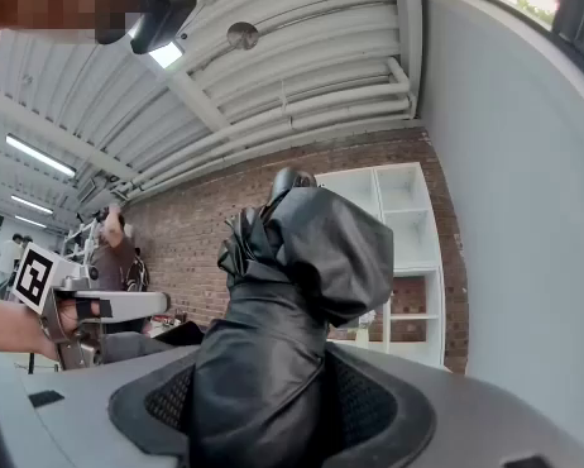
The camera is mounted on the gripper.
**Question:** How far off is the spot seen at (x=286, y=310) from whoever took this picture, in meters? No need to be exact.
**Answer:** approx. 0.1 m

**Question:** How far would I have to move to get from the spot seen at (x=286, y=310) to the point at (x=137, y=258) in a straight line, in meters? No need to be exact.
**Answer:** approx. 1.9 m

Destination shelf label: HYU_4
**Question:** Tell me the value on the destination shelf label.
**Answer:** The destination shelf label is HYU_4.

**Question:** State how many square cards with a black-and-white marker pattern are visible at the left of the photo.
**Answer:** One card

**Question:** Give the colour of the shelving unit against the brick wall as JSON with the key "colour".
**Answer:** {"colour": "white"}

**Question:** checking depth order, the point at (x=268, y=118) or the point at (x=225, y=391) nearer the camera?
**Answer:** the point at (x=225, y=391)

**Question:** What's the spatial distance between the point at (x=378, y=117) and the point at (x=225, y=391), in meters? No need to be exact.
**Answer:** approx. 2.0 m

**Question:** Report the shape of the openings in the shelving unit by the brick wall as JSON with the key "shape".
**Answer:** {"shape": "rectangular"}

